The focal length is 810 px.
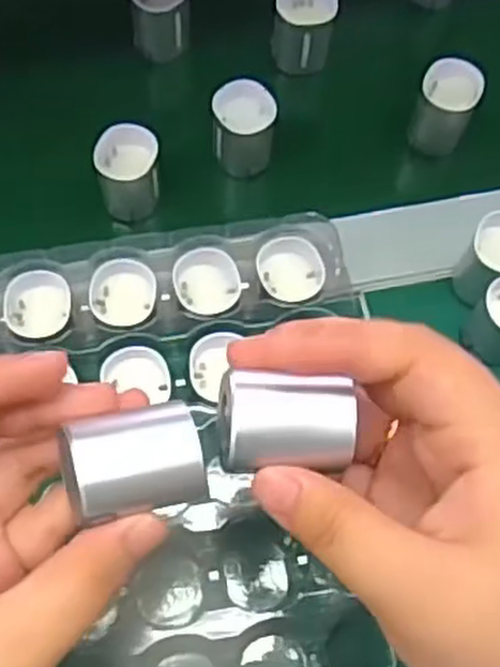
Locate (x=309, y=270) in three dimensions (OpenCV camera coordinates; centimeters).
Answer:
(2.6, -2.7, 36.4)

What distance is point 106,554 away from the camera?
219mm

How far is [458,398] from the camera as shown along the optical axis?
21.6 cm

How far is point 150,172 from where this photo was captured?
0.390 m

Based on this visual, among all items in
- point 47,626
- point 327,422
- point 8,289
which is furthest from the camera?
point 8,289

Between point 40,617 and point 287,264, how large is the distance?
20.1cm

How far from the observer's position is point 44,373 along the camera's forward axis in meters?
0.217

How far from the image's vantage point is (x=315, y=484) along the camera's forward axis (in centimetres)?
22.5

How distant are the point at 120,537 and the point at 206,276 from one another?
157mm

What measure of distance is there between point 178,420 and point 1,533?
0.223 feet

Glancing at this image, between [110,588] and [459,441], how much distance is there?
0.339 feet

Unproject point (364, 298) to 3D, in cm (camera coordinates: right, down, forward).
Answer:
(5.3, -1.6, 38.8)

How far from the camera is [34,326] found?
34.3 centimetres

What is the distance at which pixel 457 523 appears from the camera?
21.6cm

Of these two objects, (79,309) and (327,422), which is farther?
(79,309)

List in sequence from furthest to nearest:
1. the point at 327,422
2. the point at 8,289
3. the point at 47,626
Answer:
the point at 8,289 → the point at 327,422 → the point at 47,626

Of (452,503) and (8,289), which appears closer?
(452,503)

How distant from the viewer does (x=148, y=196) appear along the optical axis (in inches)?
15.89

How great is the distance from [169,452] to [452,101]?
0.268 meters

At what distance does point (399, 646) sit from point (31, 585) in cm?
10.0

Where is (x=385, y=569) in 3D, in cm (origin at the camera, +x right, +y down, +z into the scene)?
(3.6, 6.3, 21.3)

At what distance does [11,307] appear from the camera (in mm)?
340

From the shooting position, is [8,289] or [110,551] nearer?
[110,551]
